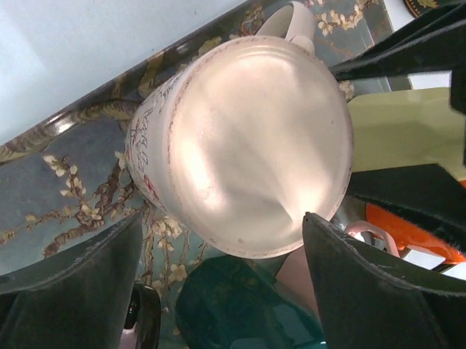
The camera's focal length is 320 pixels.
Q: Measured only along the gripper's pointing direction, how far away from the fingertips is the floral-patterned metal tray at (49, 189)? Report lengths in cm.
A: Approximately 4.6cm.
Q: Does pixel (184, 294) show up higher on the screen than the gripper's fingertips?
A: No.
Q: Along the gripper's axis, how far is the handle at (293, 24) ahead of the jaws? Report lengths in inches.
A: 3.7in forward.
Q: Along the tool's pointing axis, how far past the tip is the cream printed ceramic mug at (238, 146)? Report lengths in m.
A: The cream printed ceramic mug at (238, 146) is 0.020m ahead.
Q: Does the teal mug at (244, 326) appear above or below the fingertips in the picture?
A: The teal mug at (244, 326) appears below the fingertips in the picture.
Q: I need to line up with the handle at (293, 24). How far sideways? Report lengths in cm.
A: 3.9cm right, more or less.
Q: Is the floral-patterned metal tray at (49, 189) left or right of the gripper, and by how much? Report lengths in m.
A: 0.113m left to line up with the floral-patterned metal tray at (49, 189).
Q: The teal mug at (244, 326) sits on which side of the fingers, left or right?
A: Right, no doubt.
